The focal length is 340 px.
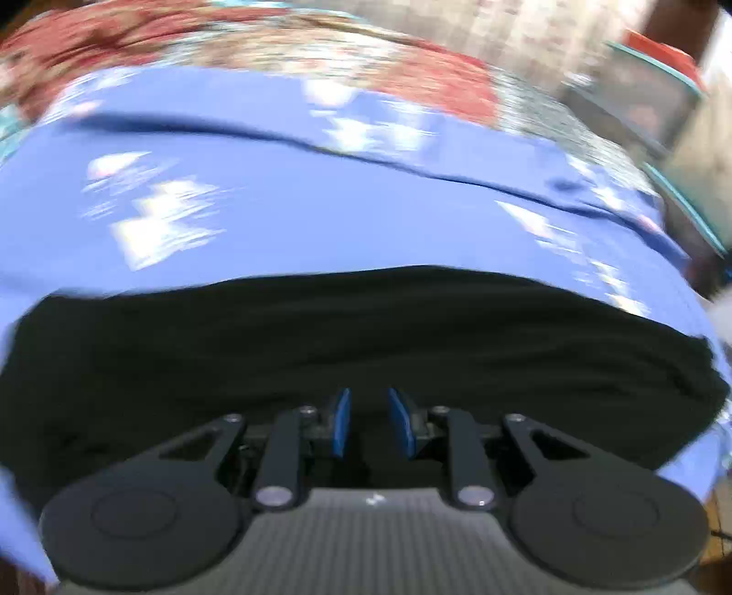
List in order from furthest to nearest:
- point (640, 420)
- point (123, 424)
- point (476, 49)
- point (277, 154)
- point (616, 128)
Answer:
point (476, 49)
point (616, 128)
point (277, 154)
point (640, 420)
point (123, 424)

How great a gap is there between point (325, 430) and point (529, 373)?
0.741 ft

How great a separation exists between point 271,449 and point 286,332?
0.170m

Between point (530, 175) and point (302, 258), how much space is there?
0.457 metres

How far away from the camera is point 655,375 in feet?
0.990

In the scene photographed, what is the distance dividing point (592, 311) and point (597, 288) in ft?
0.382

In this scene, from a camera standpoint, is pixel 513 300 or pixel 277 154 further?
pixel 277 154

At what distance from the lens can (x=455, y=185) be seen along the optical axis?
483 millimetres

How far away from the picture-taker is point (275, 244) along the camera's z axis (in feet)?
1.002

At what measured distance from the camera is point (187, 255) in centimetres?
26.4

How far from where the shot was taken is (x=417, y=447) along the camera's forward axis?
0.097 m

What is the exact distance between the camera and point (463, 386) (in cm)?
24.9

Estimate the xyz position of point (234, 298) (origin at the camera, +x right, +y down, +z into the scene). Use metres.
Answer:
(-0.106, -0.012, 0.245)

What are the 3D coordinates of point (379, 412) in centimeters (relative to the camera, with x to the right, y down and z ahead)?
(0.3, 6.4, 21.5)

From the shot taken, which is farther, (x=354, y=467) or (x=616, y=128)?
(x=616, y=128)

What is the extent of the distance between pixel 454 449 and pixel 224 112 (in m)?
0.534

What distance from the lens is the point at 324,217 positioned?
35.2cm

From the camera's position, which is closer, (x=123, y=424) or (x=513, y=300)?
(x=123, y=424)

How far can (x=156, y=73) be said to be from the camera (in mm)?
413

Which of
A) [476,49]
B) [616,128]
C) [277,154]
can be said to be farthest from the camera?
[476,49]

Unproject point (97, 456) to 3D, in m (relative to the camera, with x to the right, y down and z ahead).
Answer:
(-0.171, 0.088, 0.144)

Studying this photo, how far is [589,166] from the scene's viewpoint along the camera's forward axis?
2.027ft

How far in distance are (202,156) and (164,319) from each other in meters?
0.269
